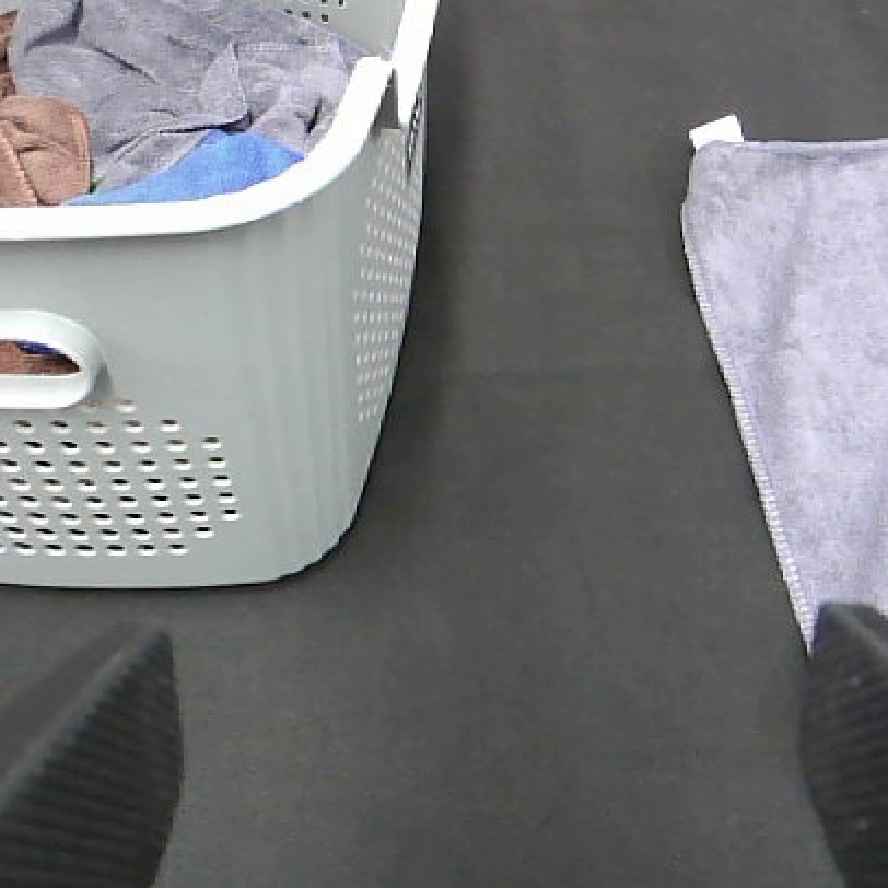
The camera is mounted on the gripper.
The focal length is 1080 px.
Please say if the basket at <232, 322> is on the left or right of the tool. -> left
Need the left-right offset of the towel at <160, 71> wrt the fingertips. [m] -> left 0.138 meters
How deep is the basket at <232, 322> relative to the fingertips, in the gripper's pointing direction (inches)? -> 6.7 inches
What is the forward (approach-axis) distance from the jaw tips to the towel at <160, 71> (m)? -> 0.406 meters
